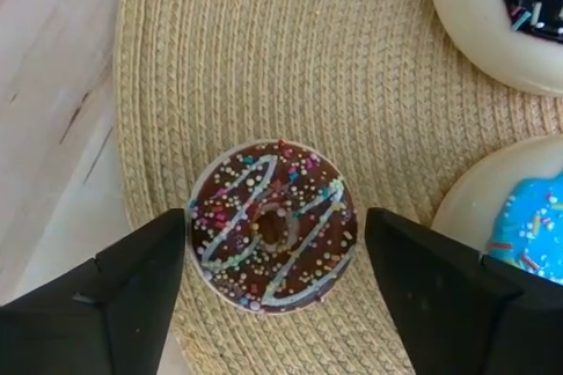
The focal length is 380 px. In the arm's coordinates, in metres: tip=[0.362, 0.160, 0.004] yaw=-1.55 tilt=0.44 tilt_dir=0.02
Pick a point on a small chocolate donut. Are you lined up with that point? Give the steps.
Small chocolate donut: pixel (272, 240)
Where the gripper would land: (285, 228)
Offset right in the picture ≈ -0.004 m
Offset up in the picture ≈ -0.003 m
Picture right, in the arm's axes = (cos(yaw), sin(yaw)) = (cos(-1.55), sin(-1.55)) = (0.021, -1.000)
Picture up, in the arm's axes = (-sin(yaw), cos(yaw)) = (1.000, 0.021)
Move = offset right × picture right + offset up × picture up = -0.004 × (0.021, -1.000) + (-0.003) × (1.000, 0.021) = (-0.003, 0.004) m
Goal = tip + move = (0.362, 0.160) + (-0.003, 0.004) = (0.359, 0.164) m
Distance to move = √((-0.003)² + 0.004²) = 0.005 m
Lined up (within 0.02 m)? 0.005 < 0.02, so yes
